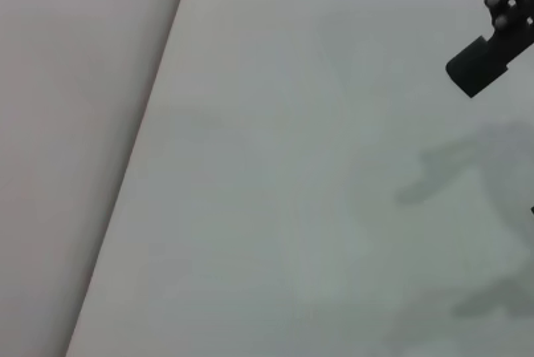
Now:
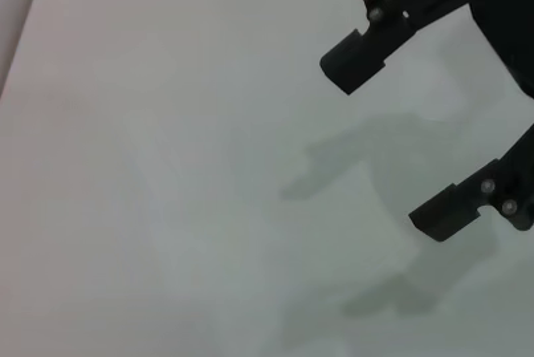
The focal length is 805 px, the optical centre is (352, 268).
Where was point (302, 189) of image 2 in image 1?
[415, 194]
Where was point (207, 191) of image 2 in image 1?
[324, 196]
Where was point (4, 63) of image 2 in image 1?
[140, 76]
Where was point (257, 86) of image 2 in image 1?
[374, 98]
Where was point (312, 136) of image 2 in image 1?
[425, 144]
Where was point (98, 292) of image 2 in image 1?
[221, 287]
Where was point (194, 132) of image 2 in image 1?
[312, 140]
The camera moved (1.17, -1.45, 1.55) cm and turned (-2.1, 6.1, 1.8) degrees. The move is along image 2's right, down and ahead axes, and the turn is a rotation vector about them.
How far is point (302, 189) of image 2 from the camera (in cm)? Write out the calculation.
In image 1: (415, 194)
Lens distortion: small
Without the rotation = (415, 194) rotated by (2.1, -6.1, -1.8) degrees = (326, 164)
Disparity in y = 164 - 189 = -25 px
Pixels from centre = 164 - 268 = -104 px
Depth = (focal length × move down - pixels from centre × move ahead) / disparity = (805 × (-1.45) - (-104) × 1.55) / (-25) = (-1167.25 - (-161.2)) / (-25) = -1006.05 / (-25) = 40.2 cm
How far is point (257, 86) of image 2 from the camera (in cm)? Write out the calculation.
In image 1: (374, 98)
Lens distortion: small
Without the rotation = (374, 98) rotated by (2.1, -6.1, -1.8) degrees = (282, 67)
Disparity in x = 282 - 257 = 25 px
Pixels from centre = 282 - 352 = -70 px
Depth = (focal length × move right - pixels from centre × move ahead) / disparity = (805 × 1.17 - (-70) × 1.55) / 25 = (941.85 - (-108.5)) / 25 = 1050.35 / 25 = 42.0 cm
